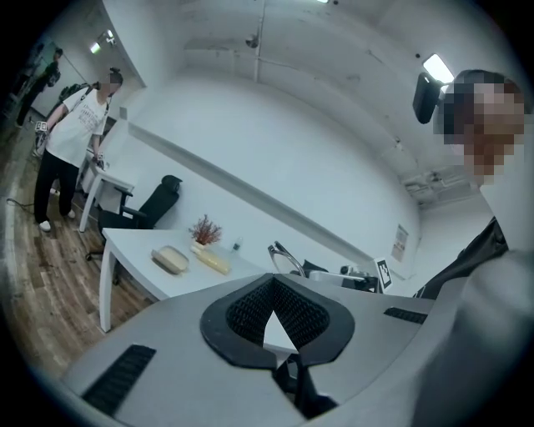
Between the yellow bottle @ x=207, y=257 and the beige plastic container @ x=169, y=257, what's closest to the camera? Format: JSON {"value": "beige plastic container"}
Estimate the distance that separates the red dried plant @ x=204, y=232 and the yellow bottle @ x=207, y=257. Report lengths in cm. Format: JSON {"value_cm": 16.6}
